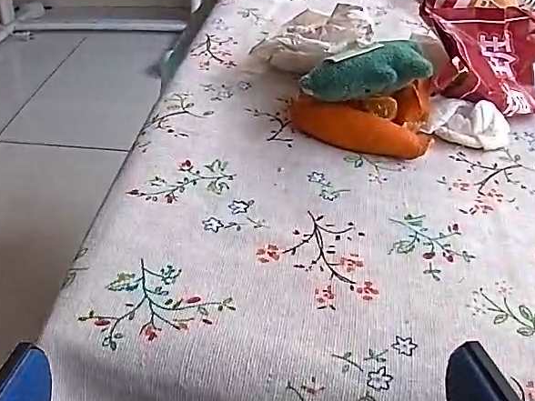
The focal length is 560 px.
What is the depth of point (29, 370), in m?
0.102
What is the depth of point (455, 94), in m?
0.315
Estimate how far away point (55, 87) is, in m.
1.263
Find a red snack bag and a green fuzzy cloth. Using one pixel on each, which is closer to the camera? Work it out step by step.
Red snack bag: pixel (513, 57), depth ≈ 33.0 cm
Green fuzzy cloth: pixel (382, 69), depth ≈ 28.1 cm
Comparison: 28.1 < 33.0
Closer to the camera: green fuzzy cloth
